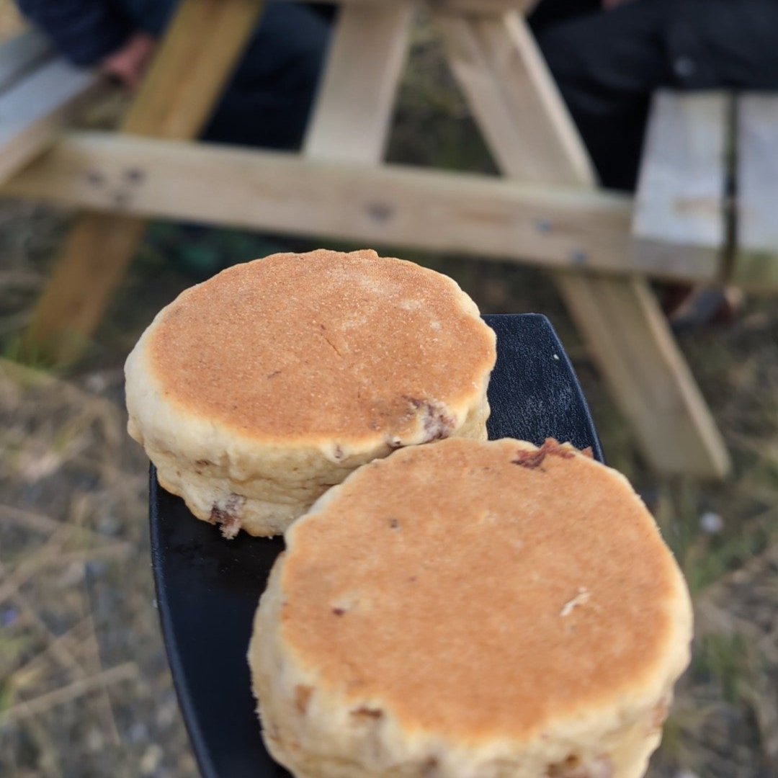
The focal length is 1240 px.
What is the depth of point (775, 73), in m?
1.877
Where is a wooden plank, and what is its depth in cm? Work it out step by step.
Pixel: (584, 293)
Opposite edges: (472, 19), (696, 474)
Apparent span = √((696 − 472)² + (474 − 19)²) = 507 px
Real span ≈ 76.0 cm
Distance = focal length × real span / apparent span = 1240 × 76.0 / 507 = 185.9 cm
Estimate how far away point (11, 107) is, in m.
1.851
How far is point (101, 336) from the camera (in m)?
2.282
